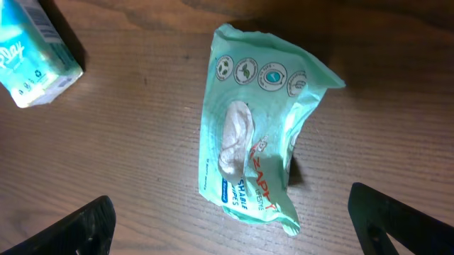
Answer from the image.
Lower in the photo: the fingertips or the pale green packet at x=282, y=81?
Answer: The fingertips
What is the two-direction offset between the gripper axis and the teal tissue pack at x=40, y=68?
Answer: Left: 13.1 cm, then up: 4.2 cm
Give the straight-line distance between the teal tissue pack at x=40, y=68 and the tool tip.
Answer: Around 16.5 cm
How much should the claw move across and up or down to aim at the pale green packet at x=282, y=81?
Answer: Right: 2.8 cm, then up: 4.5 cm
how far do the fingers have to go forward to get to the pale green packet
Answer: Around 3.8 cm
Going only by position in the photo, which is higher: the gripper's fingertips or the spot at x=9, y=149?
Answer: The spot at x=9, y=149
